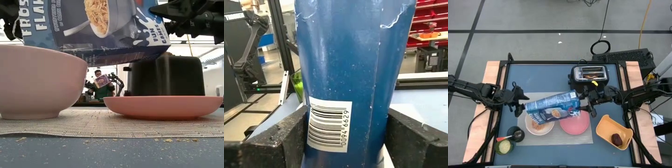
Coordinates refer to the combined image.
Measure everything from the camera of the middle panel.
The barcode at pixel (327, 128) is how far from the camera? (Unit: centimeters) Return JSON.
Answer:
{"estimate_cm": 7.9}
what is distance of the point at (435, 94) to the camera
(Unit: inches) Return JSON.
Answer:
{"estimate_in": 21.1}
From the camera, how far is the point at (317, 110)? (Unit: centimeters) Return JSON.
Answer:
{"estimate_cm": 7.9}
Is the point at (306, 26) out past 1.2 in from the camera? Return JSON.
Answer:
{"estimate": true}
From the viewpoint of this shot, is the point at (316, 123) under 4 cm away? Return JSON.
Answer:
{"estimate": false}
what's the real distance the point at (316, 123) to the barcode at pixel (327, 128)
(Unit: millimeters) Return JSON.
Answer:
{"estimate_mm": 7}
